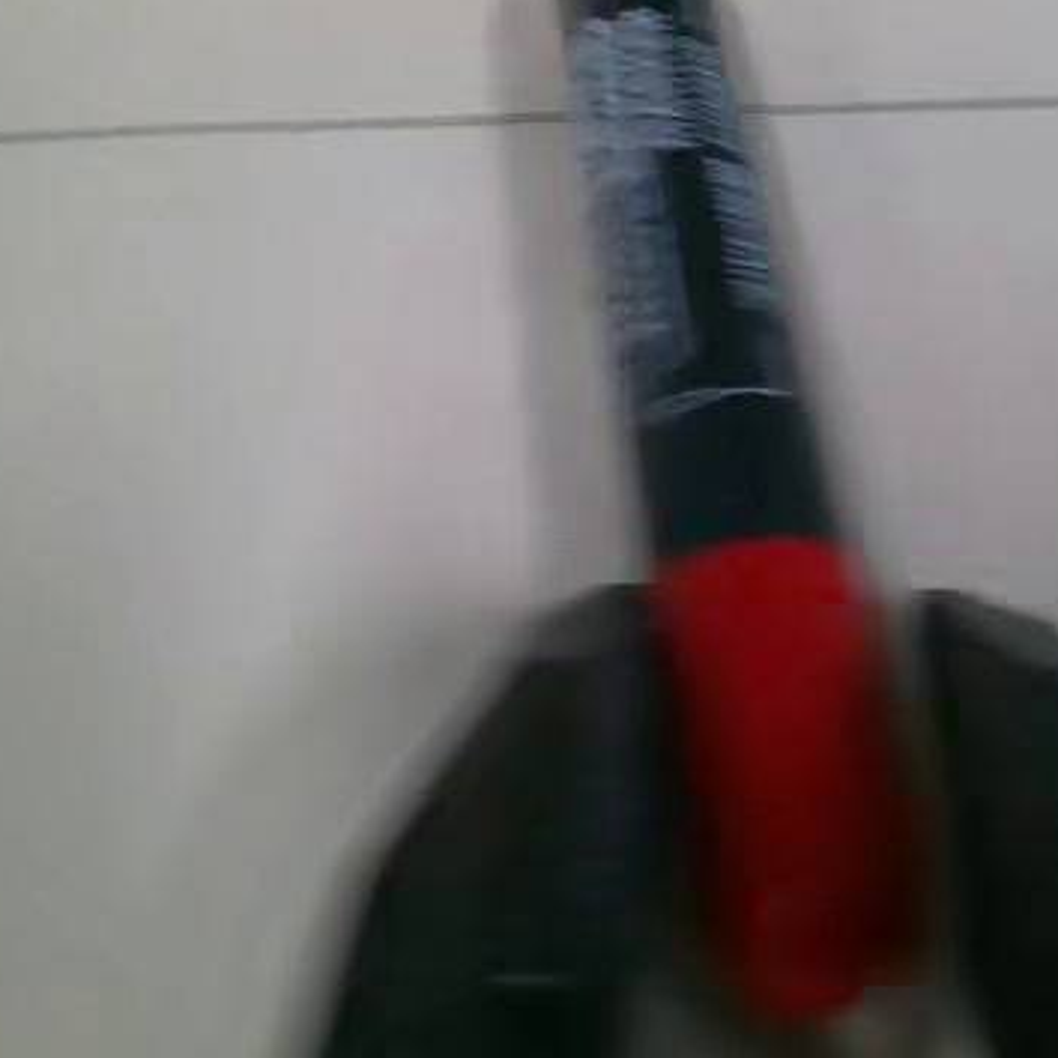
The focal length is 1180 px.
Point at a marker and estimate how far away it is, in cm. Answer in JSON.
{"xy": [763, 614], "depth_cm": 9.0}
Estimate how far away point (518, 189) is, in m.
0.150
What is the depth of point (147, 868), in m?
0.098
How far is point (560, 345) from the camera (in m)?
0.135
